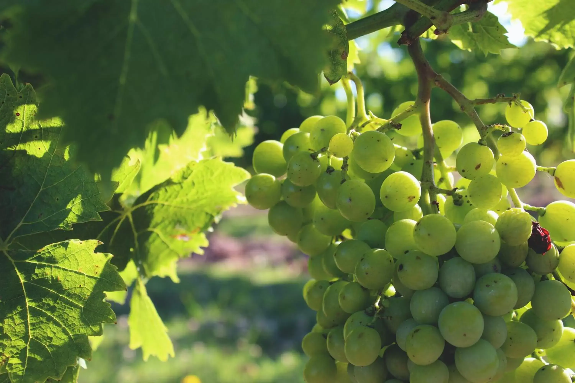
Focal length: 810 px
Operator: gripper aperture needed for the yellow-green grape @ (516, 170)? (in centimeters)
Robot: Maybe 1.5 centimeters.
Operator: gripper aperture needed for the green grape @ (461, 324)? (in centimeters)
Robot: Maybe 1.6 centimeters.
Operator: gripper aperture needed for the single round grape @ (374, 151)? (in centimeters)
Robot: Maybe 1.6 centimeters.
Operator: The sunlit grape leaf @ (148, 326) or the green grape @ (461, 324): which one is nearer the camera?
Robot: The green grape is closer to the camera.
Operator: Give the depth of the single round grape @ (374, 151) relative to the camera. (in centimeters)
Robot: Roughly 30.1 centimeters.
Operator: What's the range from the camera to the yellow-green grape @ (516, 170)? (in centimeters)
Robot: Its depth is about 29.9 centimeters.
